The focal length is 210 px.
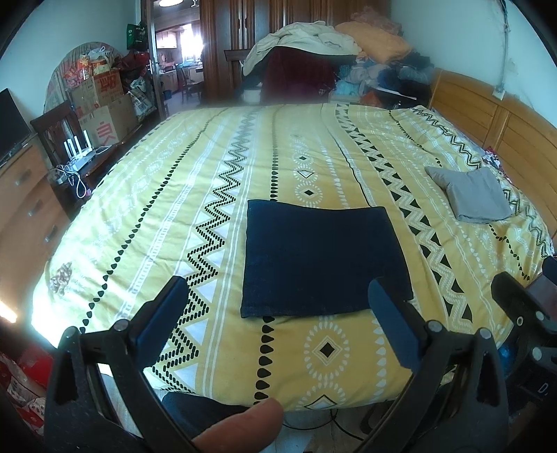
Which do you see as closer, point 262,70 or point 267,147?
point 267,147

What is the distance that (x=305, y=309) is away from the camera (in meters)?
0.299

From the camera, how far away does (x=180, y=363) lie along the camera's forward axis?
0.241 meters

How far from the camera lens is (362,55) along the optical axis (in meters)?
1.243

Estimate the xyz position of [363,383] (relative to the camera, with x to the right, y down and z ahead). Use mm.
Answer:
(135, 245, 235)

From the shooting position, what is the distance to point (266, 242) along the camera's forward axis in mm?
382

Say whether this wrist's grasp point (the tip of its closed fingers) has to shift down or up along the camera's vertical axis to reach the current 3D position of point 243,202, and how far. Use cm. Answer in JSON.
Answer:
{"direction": "up", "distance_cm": 8.3}

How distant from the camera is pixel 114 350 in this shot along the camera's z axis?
1.91 inches

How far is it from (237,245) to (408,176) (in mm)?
636

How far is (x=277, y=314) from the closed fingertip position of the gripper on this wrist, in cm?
19.6

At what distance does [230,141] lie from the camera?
2.599 feet

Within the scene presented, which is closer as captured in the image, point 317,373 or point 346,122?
point 317,373

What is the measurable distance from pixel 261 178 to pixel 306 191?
0.134 meters

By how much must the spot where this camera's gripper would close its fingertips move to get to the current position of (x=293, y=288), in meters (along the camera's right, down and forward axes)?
(0.030, 0.069, 0.194)

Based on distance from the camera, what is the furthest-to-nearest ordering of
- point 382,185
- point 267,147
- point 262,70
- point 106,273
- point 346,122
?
point 262,70 → point 346,122 → point 267,147 → point 382,185 → point 106,273

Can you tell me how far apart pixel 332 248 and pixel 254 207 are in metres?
0.188

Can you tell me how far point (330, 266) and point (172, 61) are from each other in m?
6.782

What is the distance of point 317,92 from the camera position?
57.02 inches

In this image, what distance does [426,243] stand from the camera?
42.7cm

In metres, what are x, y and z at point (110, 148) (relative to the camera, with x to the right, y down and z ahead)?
(-1.198, -0.535, 1.152)

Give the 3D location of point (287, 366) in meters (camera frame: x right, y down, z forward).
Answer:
(0.019, 0.209, 0.258)

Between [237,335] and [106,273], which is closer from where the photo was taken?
[237,335]

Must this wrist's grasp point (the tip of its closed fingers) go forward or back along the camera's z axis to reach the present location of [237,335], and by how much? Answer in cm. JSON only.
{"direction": "forward", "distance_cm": 15.5}

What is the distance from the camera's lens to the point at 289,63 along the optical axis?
4.142ft

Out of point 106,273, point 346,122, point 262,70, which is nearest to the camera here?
point 106,273

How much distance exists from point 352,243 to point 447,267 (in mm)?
266

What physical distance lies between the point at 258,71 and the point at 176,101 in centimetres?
314.6
